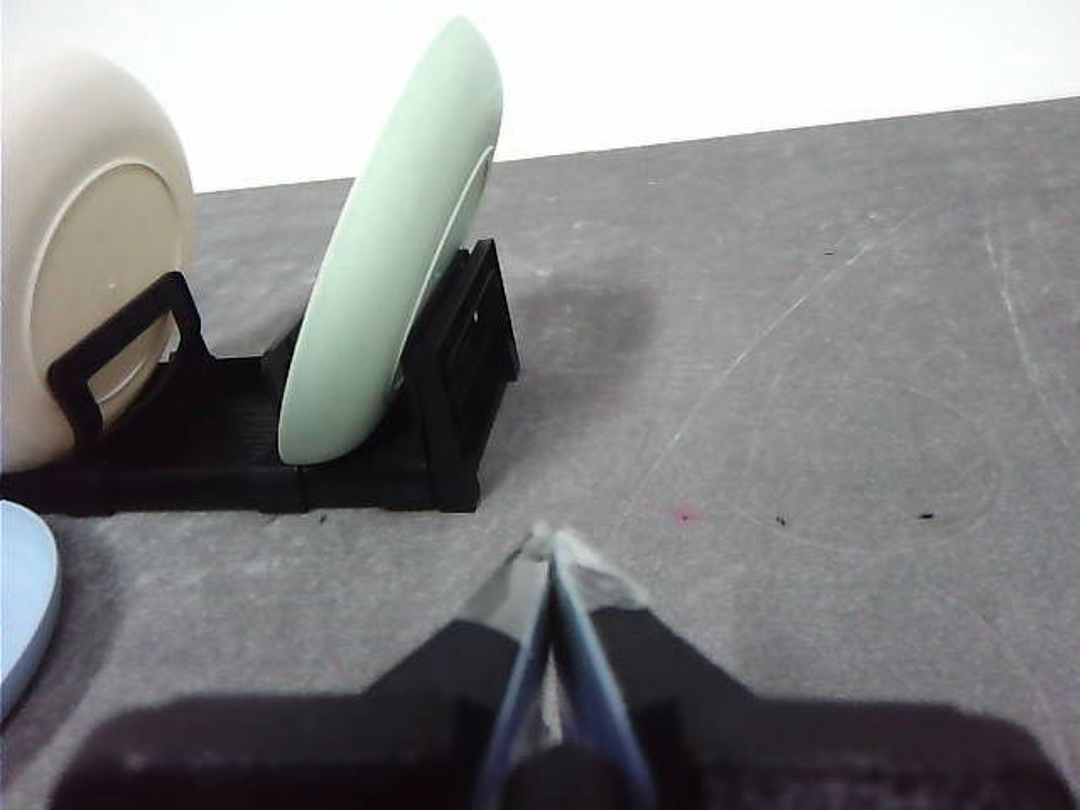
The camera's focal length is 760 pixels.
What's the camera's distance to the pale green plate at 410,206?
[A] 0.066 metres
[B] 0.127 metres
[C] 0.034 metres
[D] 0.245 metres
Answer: [D] 0.245 metres
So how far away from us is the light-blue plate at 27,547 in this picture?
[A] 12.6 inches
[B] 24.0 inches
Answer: [A] 12.6 inches
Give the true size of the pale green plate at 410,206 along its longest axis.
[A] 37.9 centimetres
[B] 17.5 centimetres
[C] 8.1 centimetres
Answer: [B] 17.5 centimetres
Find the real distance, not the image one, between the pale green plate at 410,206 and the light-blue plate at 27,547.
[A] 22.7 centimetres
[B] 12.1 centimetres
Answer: [A] 22.7 centimetres
